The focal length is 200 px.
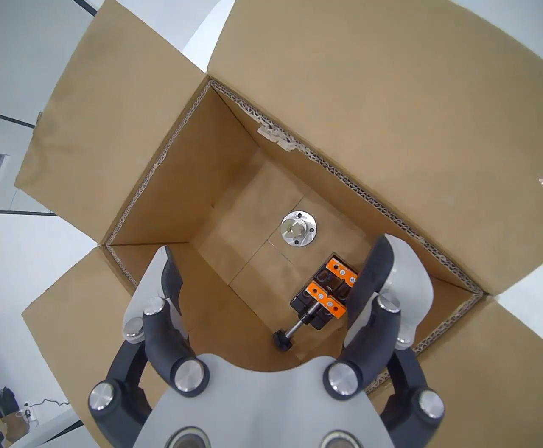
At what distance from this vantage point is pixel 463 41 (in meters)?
0.11

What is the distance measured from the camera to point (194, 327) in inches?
9.47

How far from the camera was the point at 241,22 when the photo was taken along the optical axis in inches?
6.69

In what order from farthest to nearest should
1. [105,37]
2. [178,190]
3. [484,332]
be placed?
[178,190]
[105,37]
[484,332]

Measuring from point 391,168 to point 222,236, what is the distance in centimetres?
29.0

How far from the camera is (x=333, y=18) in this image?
139mm

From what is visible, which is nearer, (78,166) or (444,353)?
(444,353)

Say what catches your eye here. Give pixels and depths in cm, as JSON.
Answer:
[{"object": "box", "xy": [340, 106], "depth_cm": 15.0}]

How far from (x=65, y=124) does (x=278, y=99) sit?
0.732ft

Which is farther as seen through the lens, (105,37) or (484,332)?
(105,37)

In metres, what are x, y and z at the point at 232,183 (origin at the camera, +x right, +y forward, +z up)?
(-0.058, 0.359, 0.079)

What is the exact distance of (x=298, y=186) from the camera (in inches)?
12.90

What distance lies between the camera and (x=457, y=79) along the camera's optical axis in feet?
0.38

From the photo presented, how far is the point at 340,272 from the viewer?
0.27 meters

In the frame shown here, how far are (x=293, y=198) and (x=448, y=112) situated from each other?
0.736 ft

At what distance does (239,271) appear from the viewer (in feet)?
1.19

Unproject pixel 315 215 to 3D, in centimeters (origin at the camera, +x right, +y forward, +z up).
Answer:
(7.7, 32.1, 1.9)

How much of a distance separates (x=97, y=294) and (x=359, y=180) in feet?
0.93
